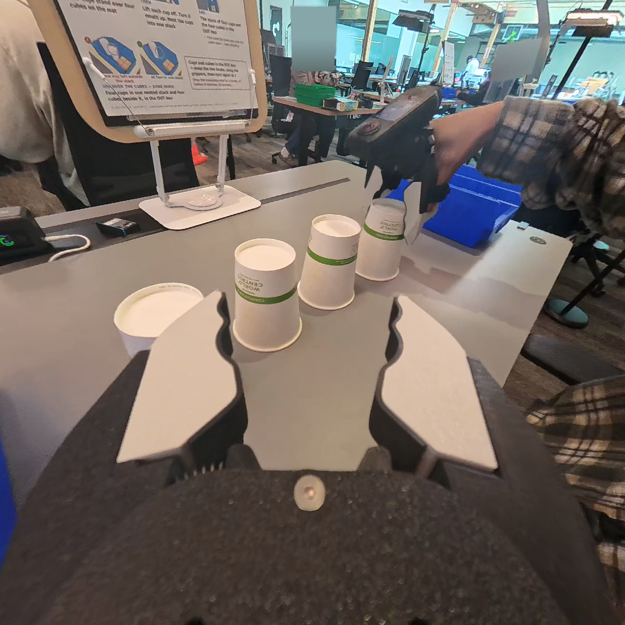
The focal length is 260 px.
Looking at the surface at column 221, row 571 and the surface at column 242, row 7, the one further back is the surface at column 242, row 7.
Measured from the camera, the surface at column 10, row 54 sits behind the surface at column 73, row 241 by 30 cm.
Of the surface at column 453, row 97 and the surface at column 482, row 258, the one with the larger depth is the surface at column 453, row 97.
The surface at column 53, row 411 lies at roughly 25 cm from the camera.
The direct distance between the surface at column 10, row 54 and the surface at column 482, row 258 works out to 137 cm.
